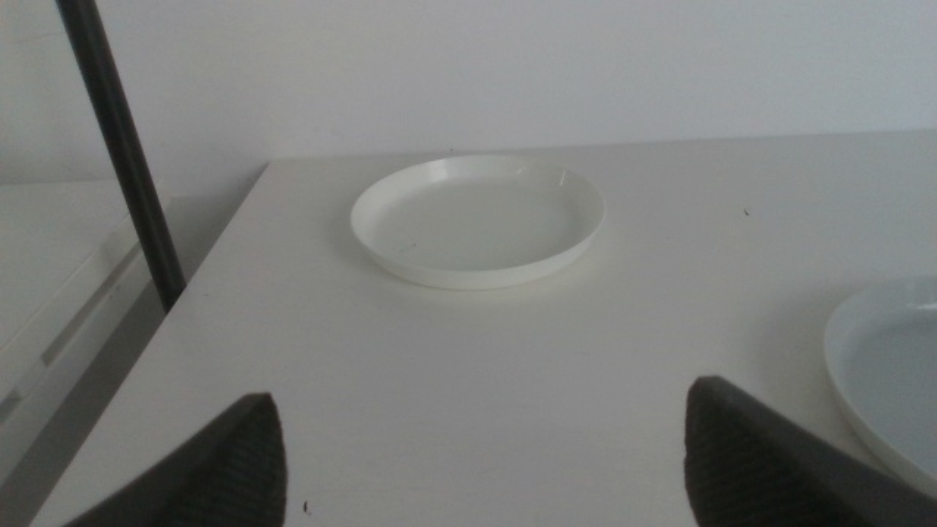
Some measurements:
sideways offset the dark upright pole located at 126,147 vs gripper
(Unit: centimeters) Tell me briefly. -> For the dark upright pole located at 126,147: 20.9 cm left.
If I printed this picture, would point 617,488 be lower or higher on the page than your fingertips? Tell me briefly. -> In the picture, point 617,488 appears lower than the fingertips.
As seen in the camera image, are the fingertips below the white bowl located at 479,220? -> Yes.
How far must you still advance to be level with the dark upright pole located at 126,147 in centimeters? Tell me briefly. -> Close to 30.3 cm.
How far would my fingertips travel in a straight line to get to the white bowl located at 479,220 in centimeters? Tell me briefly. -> Looks like 40.0 cm.
